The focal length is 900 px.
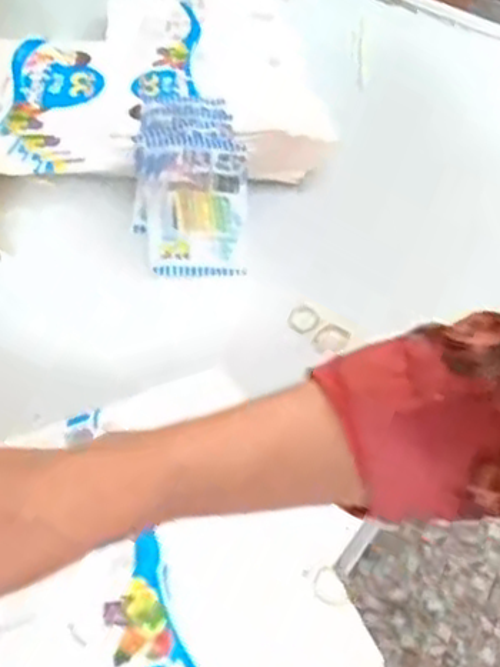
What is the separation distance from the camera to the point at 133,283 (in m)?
0.602

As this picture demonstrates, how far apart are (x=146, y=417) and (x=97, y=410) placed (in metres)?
0.028

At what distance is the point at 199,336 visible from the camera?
0.572 meters

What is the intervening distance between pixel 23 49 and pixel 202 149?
0.759ft

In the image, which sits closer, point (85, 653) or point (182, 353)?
point (85, 653)

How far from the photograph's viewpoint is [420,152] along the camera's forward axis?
3.234 ft

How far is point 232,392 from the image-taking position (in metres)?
0.538

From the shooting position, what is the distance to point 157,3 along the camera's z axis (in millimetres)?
823

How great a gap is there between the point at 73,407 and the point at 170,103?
0.262 meters

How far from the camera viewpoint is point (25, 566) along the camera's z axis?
1.042ft

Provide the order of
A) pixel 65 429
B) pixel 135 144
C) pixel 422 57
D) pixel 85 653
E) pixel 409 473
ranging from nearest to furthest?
pixel 409 473
pixel 85 653
pixel 65 429
pixel 135 144
pixel 422 57

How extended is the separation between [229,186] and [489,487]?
337 millimetres

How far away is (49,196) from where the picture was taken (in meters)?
0.648

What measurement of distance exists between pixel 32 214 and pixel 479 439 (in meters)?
0.380

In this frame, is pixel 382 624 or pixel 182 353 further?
pixel 382 624

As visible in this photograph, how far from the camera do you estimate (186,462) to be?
337mm

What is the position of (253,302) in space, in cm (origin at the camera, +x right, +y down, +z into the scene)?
(0.3, -2.1, 60.7)

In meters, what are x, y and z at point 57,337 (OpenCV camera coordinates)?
(-0.114, 0.001, 0.555)

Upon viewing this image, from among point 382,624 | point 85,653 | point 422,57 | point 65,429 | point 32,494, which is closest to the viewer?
point 32,494

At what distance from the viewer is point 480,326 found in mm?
371

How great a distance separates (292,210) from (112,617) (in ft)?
1.072

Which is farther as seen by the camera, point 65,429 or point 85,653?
point 65,429

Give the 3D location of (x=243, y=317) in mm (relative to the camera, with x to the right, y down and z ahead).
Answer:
(-4, -11, 588)
